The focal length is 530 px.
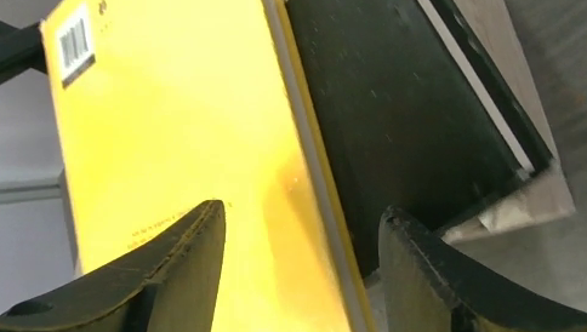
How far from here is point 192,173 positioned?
0.642ft

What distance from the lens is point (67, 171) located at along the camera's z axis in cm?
25.7

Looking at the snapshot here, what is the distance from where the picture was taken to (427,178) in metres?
0.14

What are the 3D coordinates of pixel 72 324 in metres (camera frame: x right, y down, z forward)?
(-0.026, 0.018, 0.062)

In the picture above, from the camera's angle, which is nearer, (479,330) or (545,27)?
(479,330)

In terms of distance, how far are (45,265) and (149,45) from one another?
81.3cm

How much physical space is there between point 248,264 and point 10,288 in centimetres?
83.5

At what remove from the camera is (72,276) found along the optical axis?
0.92 m

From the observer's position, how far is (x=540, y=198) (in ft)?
0.59

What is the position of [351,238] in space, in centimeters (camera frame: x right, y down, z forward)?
(1.7, 2.1, 15.7)

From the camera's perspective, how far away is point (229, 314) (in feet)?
0.60

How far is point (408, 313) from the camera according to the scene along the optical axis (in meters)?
0.11

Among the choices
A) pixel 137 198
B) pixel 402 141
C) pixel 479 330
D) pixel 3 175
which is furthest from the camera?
pixel 3 175

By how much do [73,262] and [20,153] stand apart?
0.21 metres

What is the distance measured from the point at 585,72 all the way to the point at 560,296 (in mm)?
85

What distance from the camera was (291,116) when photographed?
16.2 centimetres

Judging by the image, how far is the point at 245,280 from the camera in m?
0.18

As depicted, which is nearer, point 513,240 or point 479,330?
point 479,330

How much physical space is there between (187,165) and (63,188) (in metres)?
0.79

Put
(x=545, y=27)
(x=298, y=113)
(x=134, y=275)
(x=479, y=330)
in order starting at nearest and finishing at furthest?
1. (x=479, y=330)
2. (x=134, y=275)
3. (x=298, y=113)
4. (x=545, y=27)

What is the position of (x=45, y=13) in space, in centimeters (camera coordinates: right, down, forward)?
(-25.4, -15.6, 53.8)

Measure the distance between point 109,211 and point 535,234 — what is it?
179 mm

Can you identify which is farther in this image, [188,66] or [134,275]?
[188,66]
